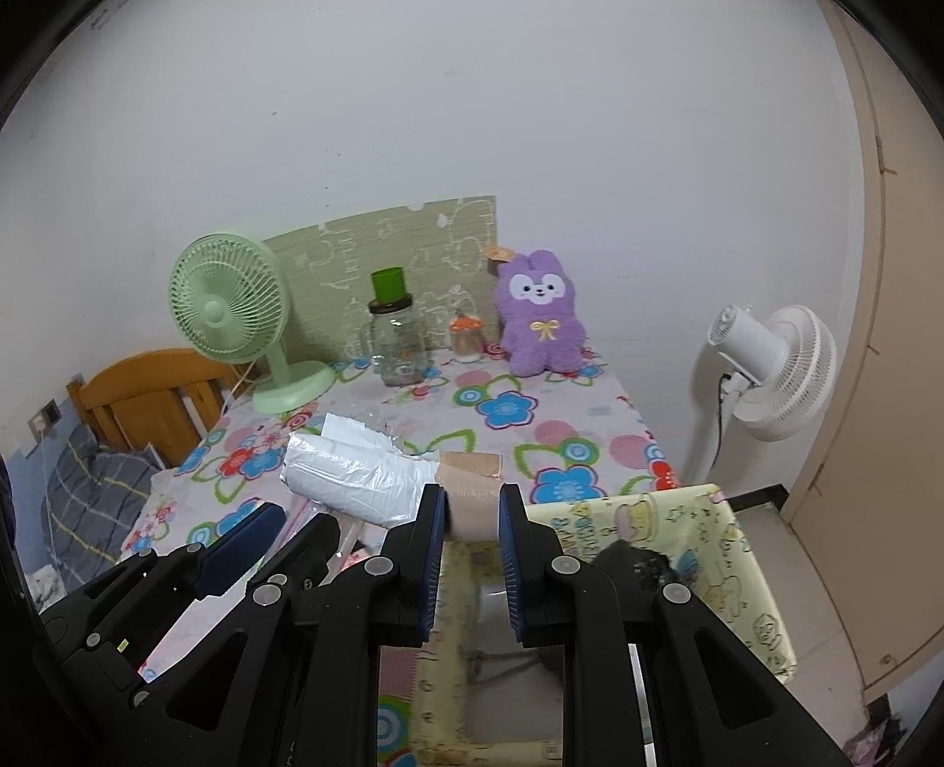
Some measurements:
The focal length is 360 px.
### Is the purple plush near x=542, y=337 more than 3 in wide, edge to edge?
Yes

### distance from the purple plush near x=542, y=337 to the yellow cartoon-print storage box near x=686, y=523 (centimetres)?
It comes to 37.3 cm.

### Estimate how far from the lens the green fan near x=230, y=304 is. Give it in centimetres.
The camera is 41.8 cm from the green fan near x=230, y=304.

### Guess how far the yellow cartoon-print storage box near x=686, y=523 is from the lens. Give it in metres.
Around 0.217 m.

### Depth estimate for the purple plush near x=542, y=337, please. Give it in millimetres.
About 537 mm from the camera.

